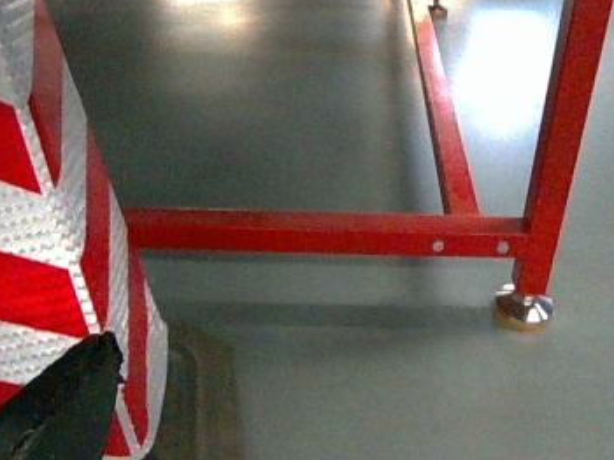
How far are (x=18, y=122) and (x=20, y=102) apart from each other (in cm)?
1.3

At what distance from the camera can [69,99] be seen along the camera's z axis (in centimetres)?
55.3

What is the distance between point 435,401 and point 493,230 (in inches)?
8.46

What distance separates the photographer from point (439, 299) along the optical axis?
964 millimetres

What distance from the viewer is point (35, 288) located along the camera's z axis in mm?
541

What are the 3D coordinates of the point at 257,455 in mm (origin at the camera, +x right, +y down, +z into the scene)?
(-52, 239, 761)

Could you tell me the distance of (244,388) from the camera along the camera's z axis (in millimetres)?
835

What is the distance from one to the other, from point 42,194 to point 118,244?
5.18 inches

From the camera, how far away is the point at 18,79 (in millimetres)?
475

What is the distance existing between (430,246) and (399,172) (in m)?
0.385

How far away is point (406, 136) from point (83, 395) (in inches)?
50.86

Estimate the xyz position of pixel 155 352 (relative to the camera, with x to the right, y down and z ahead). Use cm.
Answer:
(-14.8, 11.9, 70.2)

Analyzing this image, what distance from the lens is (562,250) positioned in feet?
3.440

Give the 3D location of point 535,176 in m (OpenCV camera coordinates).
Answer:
(0.268, -0.063, 0.811)

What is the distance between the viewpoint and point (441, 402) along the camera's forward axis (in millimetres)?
816

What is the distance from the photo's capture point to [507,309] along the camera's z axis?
36.12 inches

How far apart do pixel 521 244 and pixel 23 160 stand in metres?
0.589

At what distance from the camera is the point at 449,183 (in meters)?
0.945
